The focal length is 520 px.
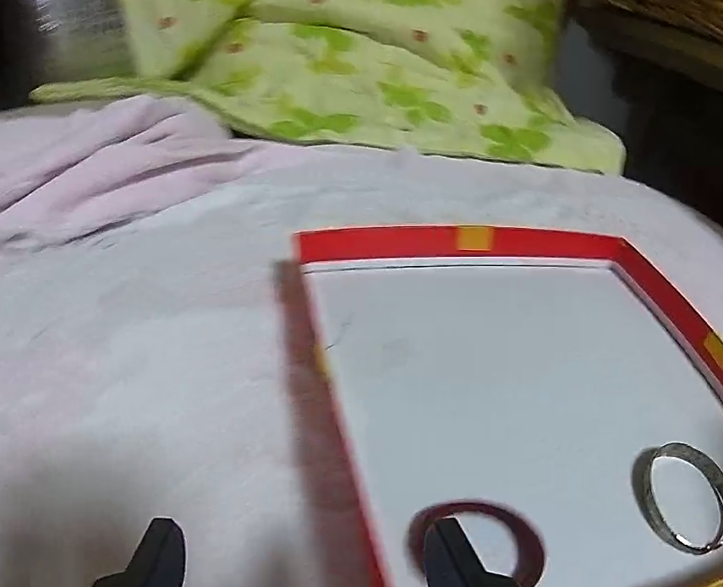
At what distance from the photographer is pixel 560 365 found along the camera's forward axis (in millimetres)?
284

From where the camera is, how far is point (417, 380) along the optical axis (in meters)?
0.262

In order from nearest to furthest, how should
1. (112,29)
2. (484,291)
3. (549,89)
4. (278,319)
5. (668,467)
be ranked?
(668,467) < (278,319) < (484,291) < (112,29) < (549,89)

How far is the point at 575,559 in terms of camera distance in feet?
0.597

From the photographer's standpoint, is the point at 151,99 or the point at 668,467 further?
the point at 151,99

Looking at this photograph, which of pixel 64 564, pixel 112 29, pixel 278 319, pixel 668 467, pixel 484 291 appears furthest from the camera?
pixel 112 29

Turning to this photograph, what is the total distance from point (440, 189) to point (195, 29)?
48.8 centimetres

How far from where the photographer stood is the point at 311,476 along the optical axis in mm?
217

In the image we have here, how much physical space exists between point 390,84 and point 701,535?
677 millimetres

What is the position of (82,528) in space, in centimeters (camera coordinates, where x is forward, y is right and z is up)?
(17.8, -11.7, -9.5)

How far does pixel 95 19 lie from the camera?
2.434ft

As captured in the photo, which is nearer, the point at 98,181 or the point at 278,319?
the point at 278,319

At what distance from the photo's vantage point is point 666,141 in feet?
3.300

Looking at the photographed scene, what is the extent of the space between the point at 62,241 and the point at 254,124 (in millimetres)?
283

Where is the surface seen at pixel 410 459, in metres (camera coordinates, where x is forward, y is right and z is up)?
(0.220, 0.022, -0.072)

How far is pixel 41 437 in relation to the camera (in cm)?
21.2

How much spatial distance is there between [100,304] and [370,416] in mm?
195

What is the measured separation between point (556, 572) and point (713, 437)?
157mm

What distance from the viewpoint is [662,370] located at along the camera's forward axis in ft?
0.974

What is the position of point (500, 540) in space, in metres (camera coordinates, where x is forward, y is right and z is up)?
(0.187, 0.059, -0.096)

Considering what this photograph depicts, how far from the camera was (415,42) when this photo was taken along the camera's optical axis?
72.2 cm

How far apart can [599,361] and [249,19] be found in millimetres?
715

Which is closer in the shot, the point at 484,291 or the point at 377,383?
the point at 377,383
